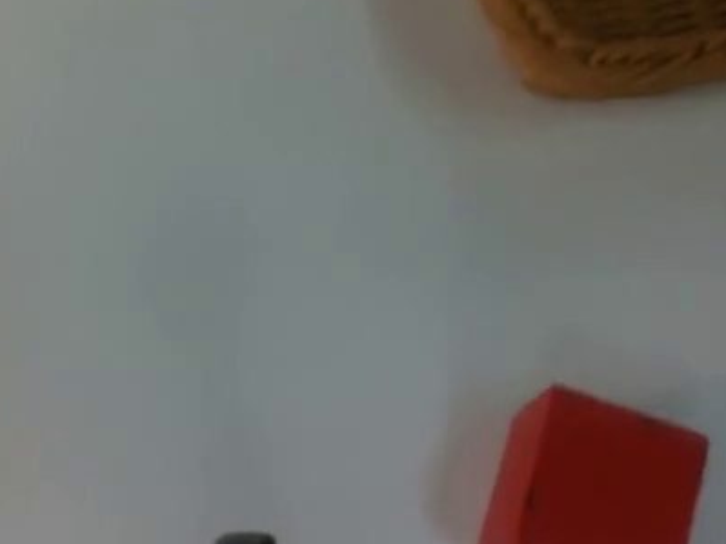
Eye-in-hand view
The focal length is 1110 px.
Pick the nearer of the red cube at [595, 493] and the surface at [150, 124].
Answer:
The red cube at [595, 493] is nearer.
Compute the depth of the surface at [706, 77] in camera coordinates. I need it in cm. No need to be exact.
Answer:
The surface at [706, 77] sits about 35cm away.
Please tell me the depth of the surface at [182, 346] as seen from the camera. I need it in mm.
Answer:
About 371mm.
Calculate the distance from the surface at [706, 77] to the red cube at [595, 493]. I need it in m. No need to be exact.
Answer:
I get 0.13m.
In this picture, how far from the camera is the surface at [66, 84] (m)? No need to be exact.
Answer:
I'd say 0.40m.
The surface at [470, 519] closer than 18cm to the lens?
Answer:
No.
